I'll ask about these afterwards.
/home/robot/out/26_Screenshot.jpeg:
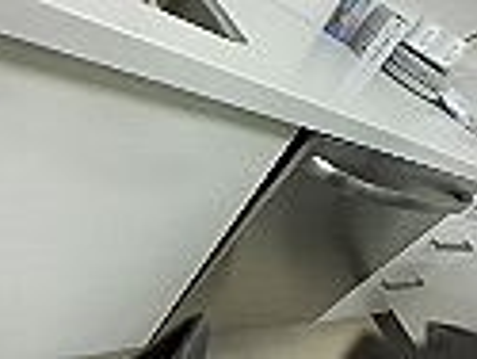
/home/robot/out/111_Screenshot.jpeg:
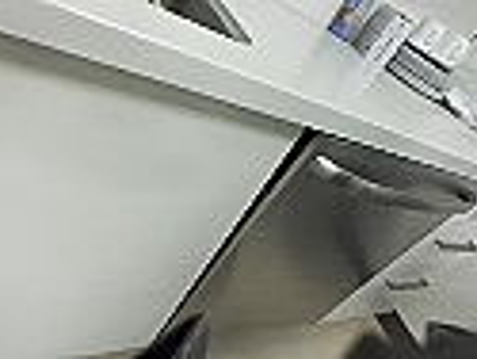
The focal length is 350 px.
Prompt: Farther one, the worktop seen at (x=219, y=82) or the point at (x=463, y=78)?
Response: point at (x=463, y=78)

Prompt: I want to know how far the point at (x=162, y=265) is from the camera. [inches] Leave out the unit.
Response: 26.3

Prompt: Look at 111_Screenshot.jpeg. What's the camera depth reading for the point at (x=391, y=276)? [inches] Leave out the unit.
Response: 44.5

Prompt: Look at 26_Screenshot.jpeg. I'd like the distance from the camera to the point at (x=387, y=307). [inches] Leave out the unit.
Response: 56.7

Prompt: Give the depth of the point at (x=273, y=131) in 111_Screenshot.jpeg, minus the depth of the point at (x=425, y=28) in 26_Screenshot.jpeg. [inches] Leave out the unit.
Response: -21.9

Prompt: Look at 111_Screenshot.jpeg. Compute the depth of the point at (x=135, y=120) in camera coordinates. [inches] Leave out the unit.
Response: 16.2

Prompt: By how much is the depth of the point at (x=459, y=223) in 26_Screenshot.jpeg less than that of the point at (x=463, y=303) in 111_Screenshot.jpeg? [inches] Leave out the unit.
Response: 9.6

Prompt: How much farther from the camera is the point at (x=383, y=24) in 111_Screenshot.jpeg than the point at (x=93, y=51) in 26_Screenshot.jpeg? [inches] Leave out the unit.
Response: 26.7

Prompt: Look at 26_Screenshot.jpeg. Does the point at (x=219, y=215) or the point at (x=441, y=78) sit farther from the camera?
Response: point at (x=441, y=78)

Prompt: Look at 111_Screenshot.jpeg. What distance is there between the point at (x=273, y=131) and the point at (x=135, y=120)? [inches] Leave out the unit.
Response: 7.4

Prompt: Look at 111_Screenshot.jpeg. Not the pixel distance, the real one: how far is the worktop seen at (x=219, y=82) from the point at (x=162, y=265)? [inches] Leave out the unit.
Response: 16.5

